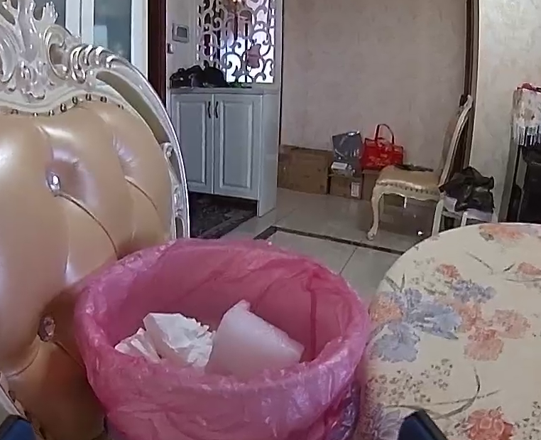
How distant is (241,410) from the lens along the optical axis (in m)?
0.252

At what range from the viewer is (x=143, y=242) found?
493 millimetres

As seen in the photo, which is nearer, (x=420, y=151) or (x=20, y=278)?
(x=20, y=278)

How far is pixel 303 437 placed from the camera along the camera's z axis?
29.4cm

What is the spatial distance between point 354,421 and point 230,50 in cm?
355.0

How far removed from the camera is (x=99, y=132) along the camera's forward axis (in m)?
0.458

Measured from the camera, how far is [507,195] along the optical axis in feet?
7.948

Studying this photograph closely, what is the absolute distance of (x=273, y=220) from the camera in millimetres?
3400

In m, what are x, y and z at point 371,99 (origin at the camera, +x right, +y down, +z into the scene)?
(0.995, -1.196, 4.105)

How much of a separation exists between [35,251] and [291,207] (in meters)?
3.471

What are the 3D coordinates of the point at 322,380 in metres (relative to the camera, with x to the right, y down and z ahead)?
(0.036, 0.105, 0.276)

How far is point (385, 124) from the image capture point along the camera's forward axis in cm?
411.1

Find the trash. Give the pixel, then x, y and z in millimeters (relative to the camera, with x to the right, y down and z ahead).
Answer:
(212, 337), at (-55, 111, 404)

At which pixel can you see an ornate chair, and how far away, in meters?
(49,212), 0.340 meters

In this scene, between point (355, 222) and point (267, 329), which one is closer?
point (267, 329)

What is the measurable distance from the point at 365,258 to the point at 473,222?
0.735 metres

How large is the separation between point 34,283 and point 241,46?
3.466 meters

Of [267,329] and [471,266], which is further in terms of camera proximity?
[471,266]

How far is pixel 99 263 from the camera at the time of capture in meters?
0.387

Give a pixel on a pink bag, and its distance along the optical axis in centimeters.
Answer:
(220,397), 24.9 centimeters
